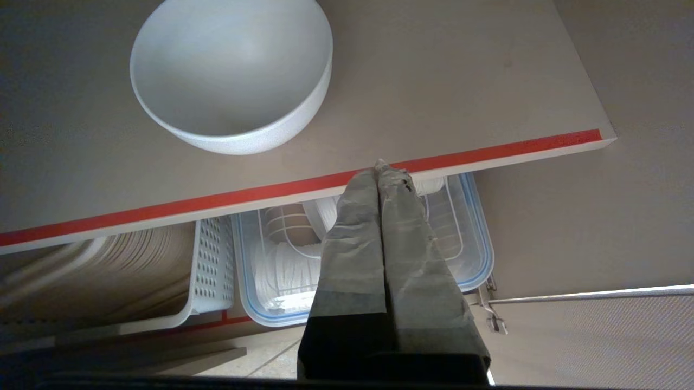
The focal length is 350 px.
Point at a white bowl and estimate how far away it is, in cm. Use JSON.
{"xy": [232, 56], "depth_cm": 22.6}
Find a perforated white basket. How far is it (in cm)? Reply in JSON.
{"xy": [210, 290], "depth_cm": 49.3}
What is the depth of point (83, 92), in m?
0.258
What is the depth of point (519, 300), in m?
0.421
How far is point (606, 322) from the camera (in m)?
0.276
